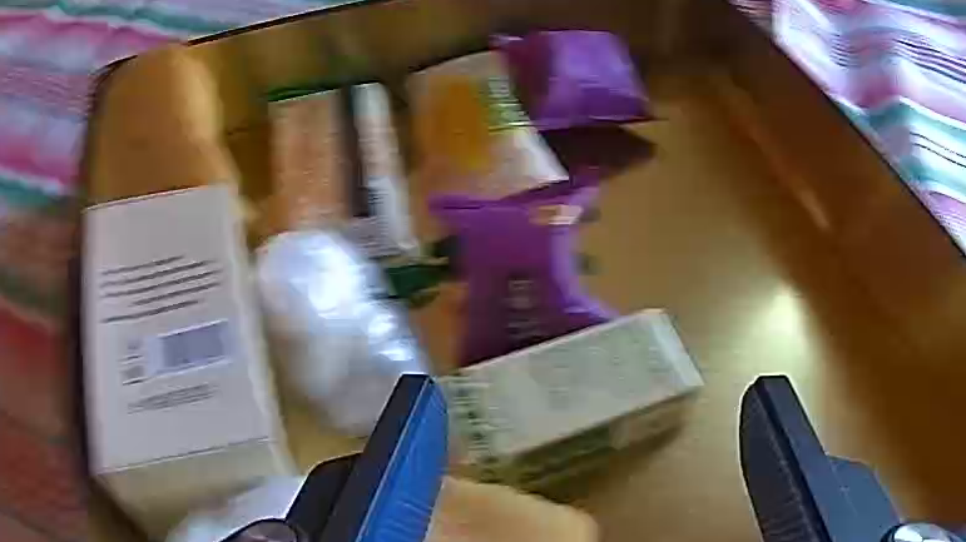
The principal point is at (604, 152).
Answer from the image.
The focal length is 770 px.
What is the position of the purple packet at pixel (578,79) expressed in the camera frame? Axes: x forward, y right, z down. Answer in cm. Answer: 30.4, -0.6, -4.3
